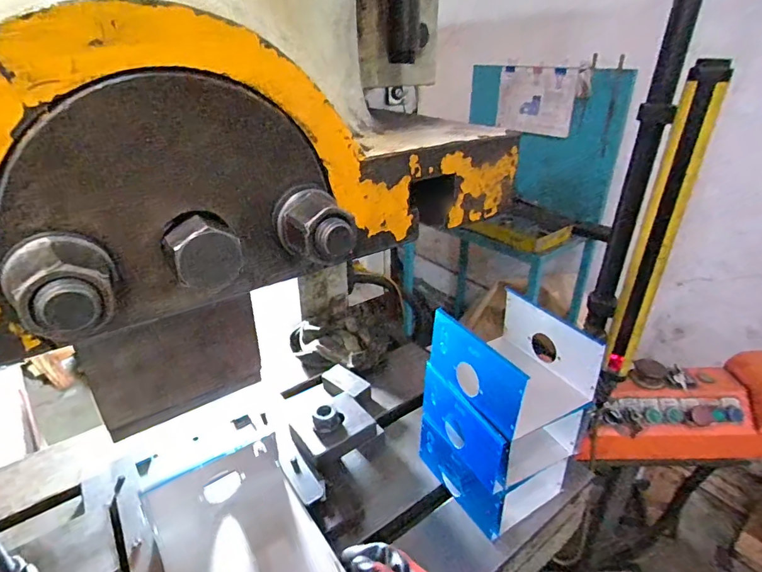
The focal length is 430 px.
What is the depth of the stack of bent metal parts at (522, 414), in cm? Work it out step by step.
Endpoints: (502, 287), (502, 534)
Physical span ≈ 31.2 cm
Apparent span = 534 - 287 = 247 px
Distance = focal length × physical span / apparent span = 430 × 31.2 / 247 = 54.3 cm
